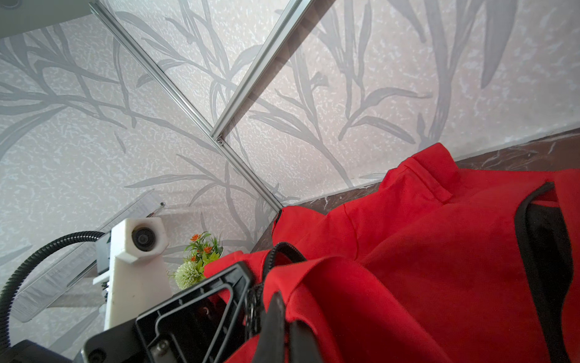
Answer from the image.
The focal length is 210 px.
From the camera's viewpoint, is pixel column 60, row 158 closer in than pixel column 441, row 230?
no
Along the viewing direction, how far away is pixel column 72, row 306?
around 53.5 cm
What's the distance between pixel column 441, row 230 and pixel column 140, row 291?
around 31.3 cm
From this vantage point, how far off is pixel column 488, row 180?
around 30.8 cm
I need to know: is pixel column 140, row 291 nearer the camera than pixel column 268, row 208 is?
yes
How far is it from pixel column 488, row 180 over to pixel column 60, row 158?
around 99.0 cm
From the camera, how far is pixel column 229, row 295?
around 12.2 cm
